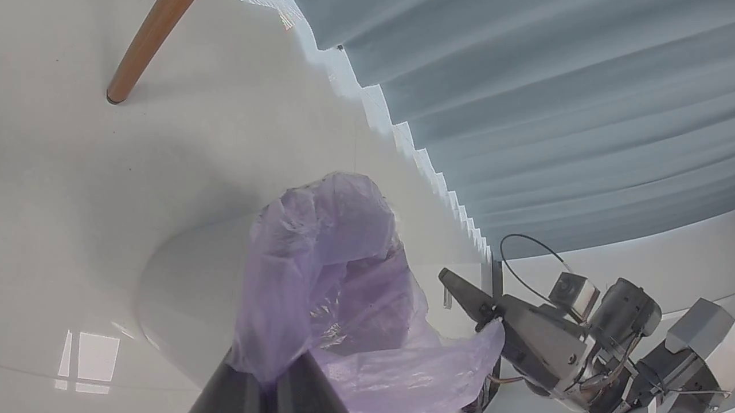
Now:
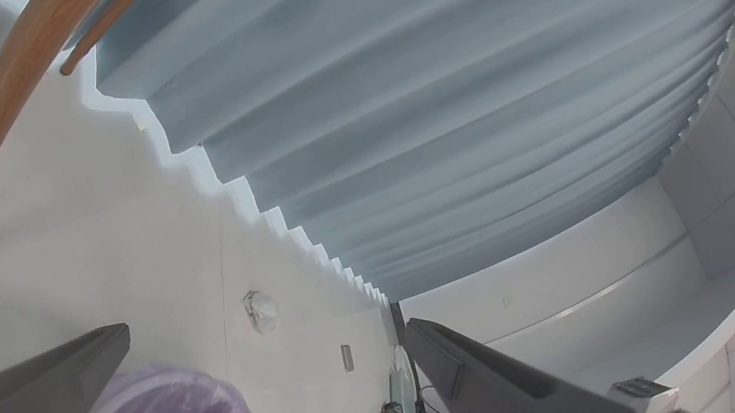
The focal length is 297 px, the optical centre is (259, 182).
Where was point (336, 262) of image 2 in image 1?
[452, 196]
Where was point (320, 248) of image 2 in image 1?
[441, 177]
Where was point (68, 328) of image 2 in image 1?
[222, 182]
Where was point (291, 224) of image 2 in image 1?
[418, 144]
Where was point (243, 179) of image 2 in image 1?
[378, 87]
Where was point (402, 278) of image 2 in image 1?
[515, 231]
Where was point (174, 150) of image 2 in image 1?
[320, 46]
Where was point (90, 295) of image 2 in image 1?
[244, 157]
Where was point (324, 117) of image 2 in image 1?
[472, 24]
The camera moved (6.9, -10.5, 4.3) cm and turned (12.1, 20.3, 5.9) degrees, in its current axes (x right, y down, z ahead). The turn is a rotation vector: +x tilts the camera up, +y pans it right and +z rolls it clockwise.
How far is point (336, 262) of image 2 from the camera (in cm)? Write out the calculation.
Match in image 1: (452, 196)
Lens distortion: too large to triangulate
Estimated depth ≈ 155.8 cm
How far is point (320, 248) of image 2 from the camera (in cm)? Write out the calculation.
Match in image 1: (441, 177)
Lens distortion: too large to triangulate
Estimated depth ≈ 143.6 cm
